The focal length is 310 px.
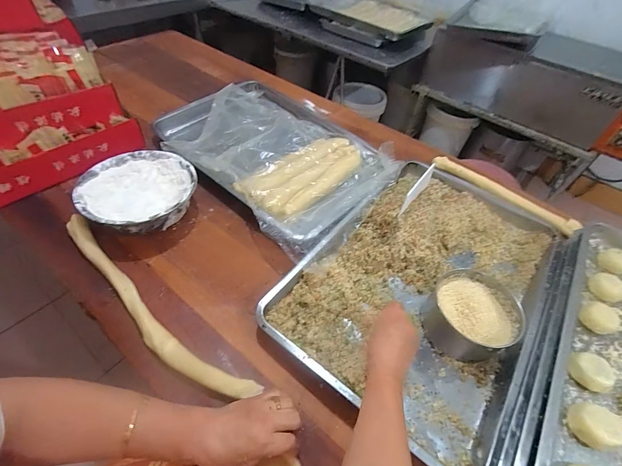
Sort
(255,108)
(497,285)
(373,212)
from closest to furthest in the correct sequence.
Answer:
(497,285) → (373,212) → (255,108)

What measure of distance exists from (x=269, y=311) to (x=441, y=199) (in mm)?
477

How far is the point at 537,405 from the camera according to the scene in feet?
1.368

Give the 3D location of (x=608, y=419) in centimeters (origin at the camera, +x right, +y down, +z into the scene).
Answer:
(38.0, 23.8, 39.8)

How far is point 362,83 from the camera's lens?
6.392 ft

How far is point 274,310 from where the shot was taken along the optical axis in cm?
56.7

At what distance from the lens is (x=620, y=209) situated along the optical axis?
1777 mm

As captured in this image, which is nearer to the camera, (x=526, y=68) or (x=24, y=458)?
(x=24, y=458)

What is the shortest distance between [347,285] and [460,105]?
146.1 cm

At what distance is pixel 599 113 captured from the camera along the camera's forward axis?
1.268 meters

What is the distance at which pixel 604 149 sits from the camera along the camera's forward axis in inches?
51.81

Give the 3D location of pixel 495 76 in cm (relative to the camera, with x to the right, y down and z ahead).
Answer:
(85.8, -73.0, 145.2)

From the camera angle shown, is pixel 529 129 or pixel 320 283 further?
pixel 529 129

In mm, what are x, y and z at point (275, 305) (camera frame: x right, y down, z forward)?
(-65, 133, 569)

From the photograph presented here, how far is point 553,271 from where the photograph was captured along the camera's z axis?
24.23 inches

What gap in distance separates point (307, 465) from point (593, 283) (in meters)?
0.584

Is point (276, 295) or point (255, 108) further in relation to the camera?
point (255, 108)

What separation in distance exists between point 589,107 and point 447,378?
4.679ft

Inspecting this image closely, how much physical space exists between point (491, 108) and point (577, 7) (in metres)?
0.664

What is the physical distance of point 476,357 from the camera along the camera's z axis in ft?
1.649

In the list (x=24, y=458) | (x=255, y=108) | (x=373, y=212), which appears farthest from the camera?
(x=255, y=108)

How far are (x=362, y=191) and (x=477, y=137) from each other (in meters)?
1.440

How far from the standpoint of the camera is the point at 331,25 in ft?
5.170
